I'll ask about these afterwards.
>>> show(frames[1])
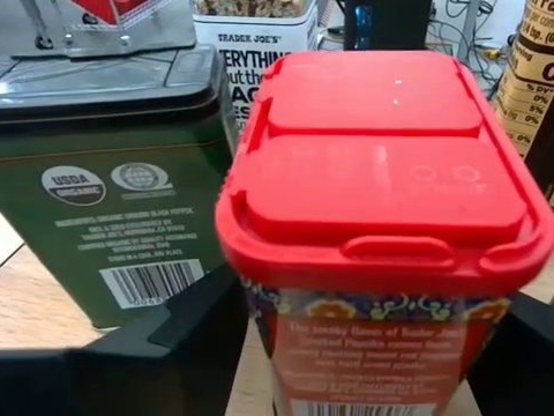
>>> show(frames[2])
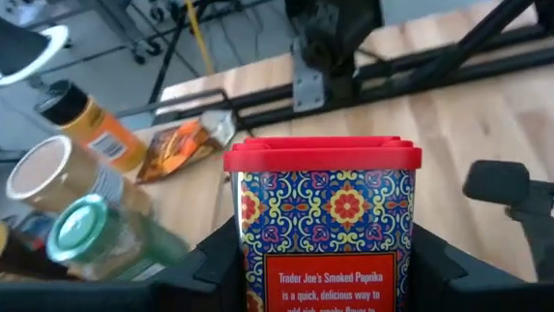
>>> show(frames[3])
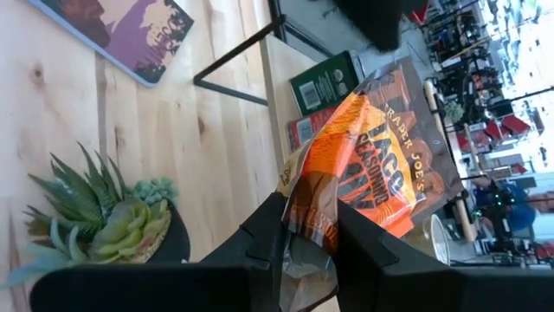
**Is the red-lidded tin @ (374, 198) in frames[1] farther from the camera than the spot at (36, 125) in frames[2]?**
No

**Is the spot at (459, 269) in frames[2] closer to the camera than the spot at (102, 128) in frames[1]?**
Yes

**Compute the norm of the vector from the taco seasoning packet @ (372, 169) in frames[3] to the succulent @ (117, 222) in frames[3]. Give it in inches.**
8.5 in

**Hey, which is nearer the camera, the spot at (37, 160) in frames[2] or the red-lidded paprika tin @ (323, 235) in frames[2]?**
The red-lidded paprika tin @ (323, 235) in frames[2]

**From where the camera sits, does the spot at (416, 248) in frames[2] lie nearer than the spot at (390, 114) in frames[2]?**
Yes

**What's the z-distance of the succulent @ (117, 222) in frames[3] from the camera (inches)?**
9.2 in

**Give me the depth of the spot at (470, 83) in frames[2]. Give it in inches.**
18.0 in

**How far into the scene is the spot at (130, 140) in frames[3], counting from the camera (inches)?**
13.0 in

